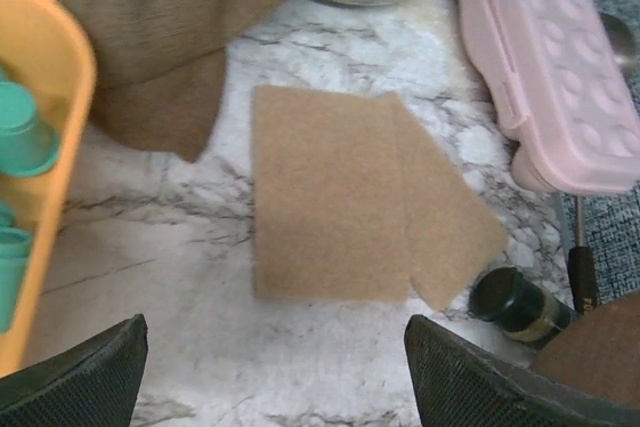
Q1. Which direction and how far sideways to align the fingertips with the orange basket near (33, 37)?
A1. Approximately 0.117 m left.

Q2. Ignoring left-right and up-down, how far ahead of the fingers along the gripper's axis is the orange basket near (33, 37)?
A2. Roughly 0.148 m.

